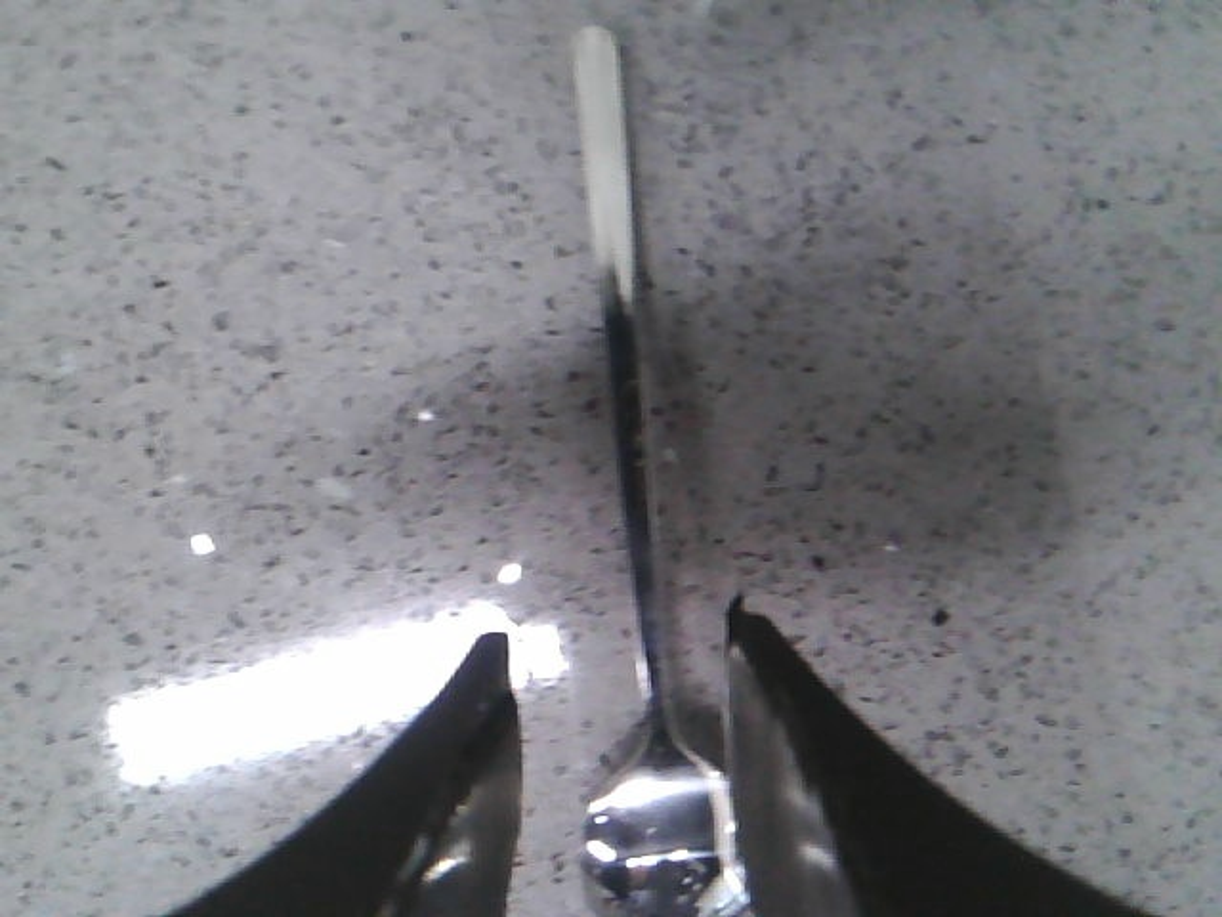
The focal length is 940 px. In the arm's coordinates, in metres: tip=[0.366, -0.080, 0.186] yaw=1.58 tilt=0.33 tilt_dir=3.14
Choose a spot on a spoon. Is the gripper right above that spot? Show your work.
Spoon: at (659, 858)
Going straight down, the gripper lands at: (624, 582)
Error right in the image ≈ 0.005 m
Error up in the image ≈ -0.057 m
Image right, in the arm's axes = (cos(yaw), sin(yaw)) = (cos(1.58), sin(1.58)) = (-0.009, 1.000)
Image up, in the arm's axes = (-sin(yaw), cos(yaw)) = (-1.000, -0.009)
Move = error right × image right + error up × image up = 0.005 × (-0.009, 1.000) + (-0.057) × (-1.000, -0.009) = (0.057, 0.006) m
Goal = tip + move = (0.366, -0.080) + (0.057, 0.006) = (0.423, -0.074) m
Distance to move = √(0.057² + 0.006²) = 0.057 m
Lined up (within 0.02 m)? 0.057 ≥ 0.02, so no
